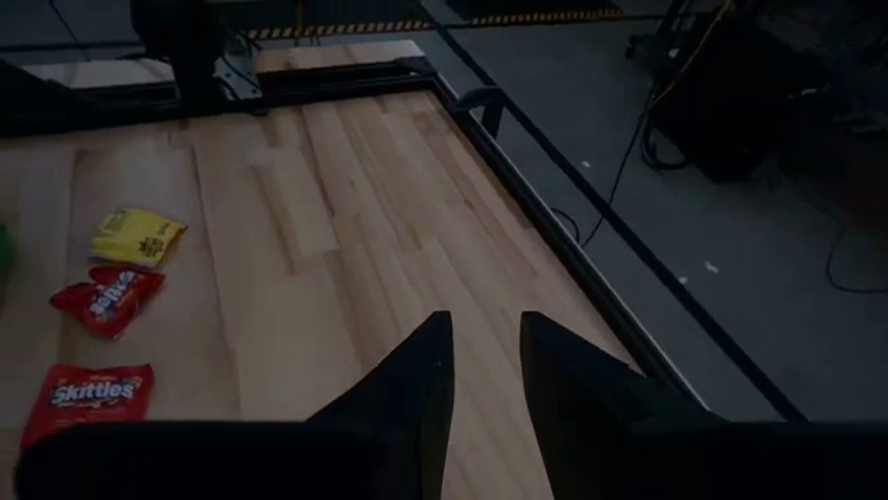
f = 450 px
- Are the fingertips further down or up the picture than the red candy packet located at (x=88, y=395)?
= up
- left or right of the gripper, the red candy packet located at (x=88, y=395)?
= left
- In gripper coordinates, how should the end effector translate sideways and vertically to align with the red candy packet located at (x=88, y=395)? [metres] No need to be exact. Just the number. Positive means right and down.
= (-0.31, 0.19)
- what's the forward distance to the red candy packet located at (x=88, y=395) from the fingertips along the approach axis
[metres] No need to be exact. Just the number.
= 0.21
